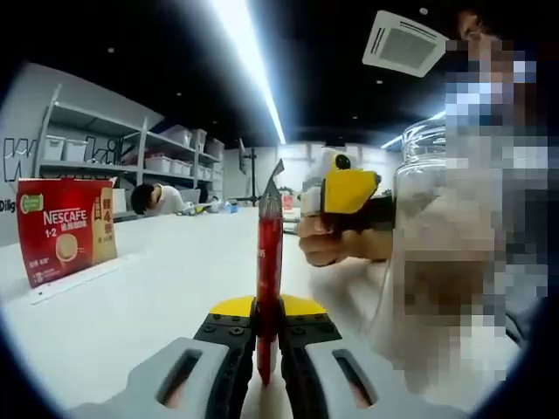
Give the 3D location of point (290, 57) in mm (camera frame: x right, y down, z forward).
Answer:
(219, -1942, 1720)

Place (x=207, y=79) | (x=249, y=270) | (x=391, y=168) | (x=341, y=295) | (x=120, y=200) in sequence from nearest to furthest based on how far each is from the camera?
1. (x=341, y=295)
2. (x=249, y=270)
3. (x=120, y=200)
4. (x=207, y=79)
5. (x=391, y=168)

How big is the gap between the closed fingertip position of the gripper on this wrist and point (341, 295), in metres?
0.136

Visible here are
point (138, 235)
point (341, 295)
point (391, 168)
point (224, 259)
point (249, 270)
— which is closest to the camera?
point (341, 295)

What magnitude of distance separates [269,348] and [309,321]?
0.036 metres

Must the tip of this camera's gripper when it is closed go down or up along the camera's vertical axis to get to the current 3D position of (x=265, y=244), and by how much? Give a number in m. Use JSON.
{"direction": "up", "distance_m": 0.034}

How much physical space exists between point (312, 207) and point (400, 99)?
3540 mm

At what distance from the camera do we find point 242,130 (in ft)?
14.064

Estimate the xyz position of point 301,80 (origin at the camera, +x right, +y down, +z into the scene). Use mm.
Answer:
(435, -1973, 2268)

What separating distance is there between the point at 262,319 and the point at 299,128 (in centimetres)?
464.4

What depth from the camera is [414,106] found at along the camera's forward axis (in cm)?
222.1

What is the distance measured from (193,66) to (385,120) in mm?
3839

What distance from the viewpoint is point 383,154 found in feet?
15.368

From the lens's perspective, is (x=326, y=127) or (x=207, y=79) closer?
(x=207, y=79)

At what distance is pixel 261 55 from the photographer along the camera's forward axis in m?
1.692

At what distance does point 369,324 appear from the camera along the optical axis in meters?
0.141

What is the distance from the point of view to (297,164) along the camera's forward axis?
505.6 cm

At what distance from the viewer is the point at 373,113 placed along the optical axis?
2980 mm

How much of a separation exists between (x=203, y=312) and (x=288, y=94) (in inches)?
130.67

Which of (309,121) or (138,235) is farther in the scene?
(309,121)

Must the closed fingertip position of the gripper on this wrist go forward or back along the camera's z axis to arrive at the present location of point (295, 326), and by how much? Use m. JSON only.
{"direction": "back", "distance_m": 0.055}

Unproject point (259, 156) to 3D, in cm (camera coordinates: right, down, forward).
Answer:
(-38.3, -155.7, 515.3)

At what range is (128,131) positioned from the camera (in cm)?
170.7

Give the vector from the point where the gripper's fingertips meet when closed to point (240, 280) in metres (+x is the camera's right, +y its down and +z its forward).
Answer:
(-0.046, 0.055, 0.137)

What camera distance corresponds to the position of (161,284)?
8.68 inches

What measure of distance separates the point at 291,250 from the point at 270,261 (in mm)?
340
